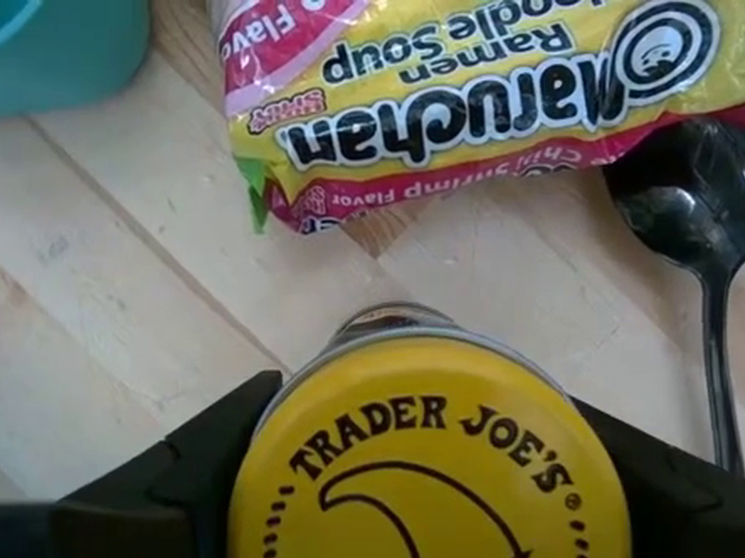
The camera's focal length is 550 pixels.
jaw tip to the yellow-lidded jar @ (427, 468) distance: 1.8 in.
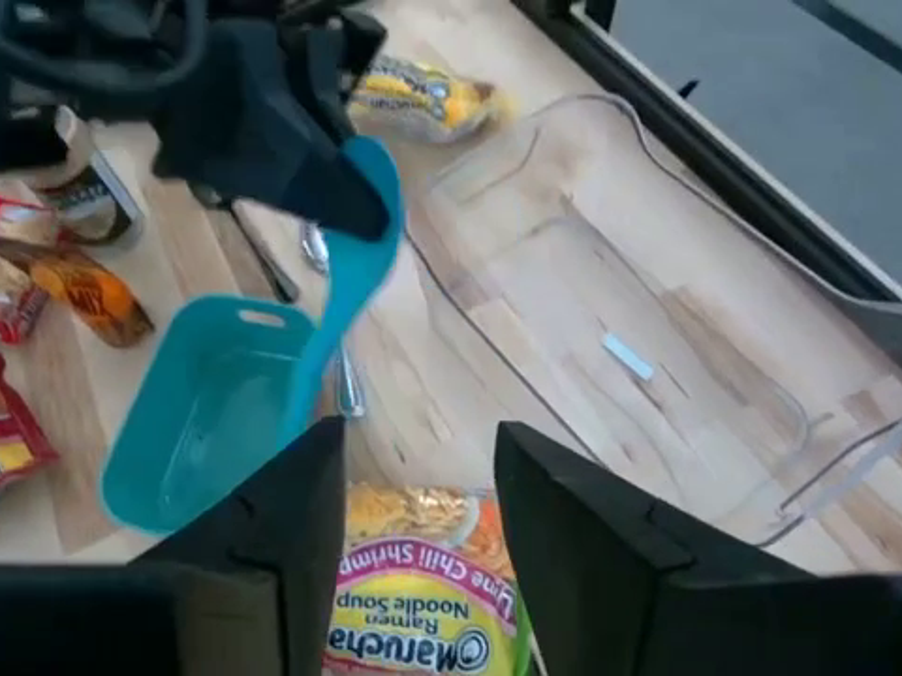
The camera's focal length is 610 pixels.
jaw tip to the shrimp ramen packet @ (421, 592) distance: 9.5 in.
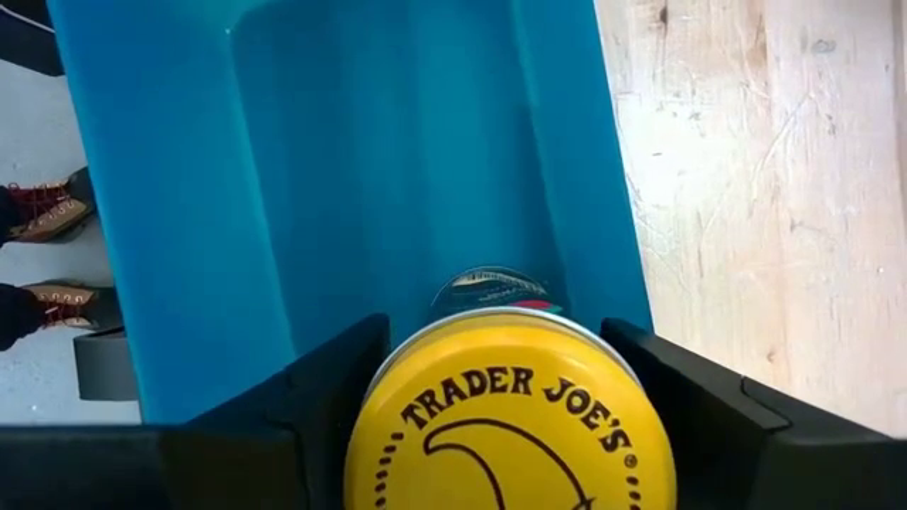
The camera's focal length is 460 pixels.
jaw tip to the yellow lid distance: 1.9 in.
